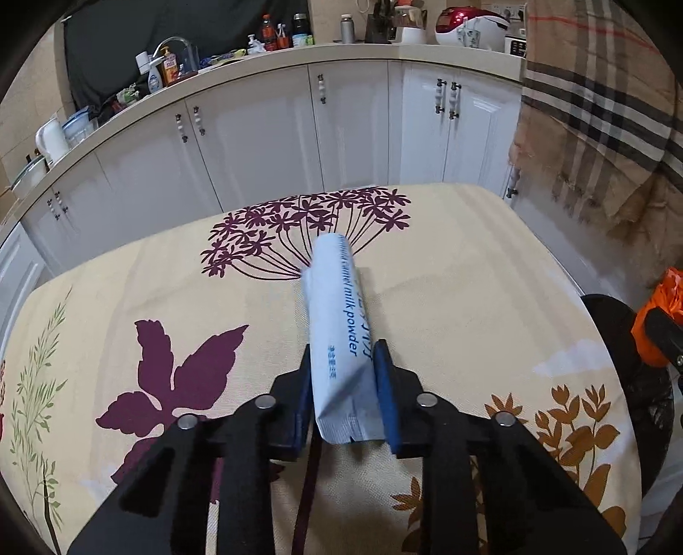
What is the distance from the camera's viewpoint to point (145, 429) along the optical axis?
0.327 feet

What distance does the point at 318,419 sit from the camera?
0.083 metres

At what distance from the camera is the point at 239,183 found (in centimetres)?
91.8

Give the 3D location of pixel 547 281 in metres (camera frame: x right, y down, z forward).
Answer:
(0.140, -0.003, 0.143)

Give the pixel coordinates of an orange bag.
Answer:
[646,343]

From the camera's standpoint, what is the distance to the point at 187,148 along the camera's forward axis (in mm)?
728

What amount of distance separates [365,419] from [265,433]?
0.039 m

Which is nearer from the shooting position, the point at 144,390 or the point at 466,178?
the point at 144,390

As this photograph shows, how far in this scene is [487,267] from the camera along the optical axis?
0.508ft

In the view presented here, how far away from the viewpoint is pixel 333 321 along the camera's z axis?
0.106 meters

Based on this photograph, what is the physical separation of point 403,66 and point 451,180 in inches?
19.20

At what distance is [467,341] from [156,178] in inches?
43.66

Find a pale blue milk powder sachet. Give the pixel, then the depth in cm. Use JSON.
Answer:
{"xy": [342, 316], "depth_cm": 10.8}

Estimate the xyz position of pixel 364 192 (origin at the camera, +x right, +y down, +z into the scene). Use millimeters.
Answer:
(17, -82, 217)

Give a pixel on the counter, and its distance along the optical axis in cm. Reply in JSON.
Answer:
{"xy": [470, 299], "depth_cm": 14.1}

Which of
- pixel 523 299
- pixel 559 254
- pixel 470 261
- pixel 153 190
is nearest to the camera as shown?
pixel 523 299

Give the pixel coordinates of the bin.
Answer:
(615, 316)

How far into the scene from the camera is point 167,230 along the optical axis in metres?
0.217

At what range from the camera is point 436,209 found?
0.647 feet

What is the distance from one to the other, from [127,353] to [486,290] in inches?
9.58

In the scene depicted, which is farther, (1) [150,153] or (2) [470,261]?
(1) [150,153]
